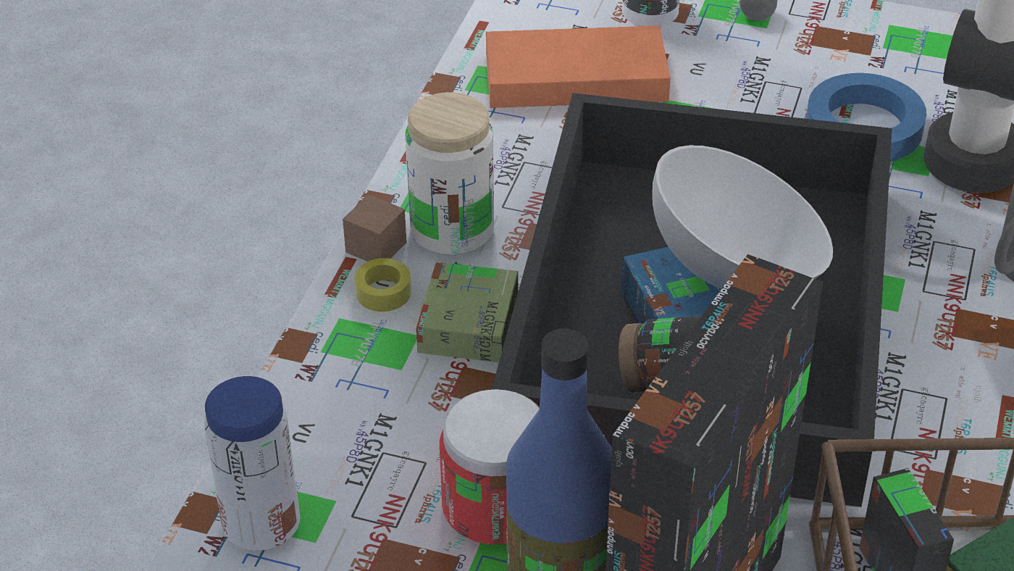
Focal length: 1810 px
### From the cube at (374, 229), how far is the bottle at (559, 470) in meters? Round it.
0.5

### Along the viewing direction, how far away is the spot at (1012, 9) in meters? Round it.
1.6

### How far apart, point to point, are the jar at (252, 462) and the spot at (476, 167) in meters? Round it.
0.4

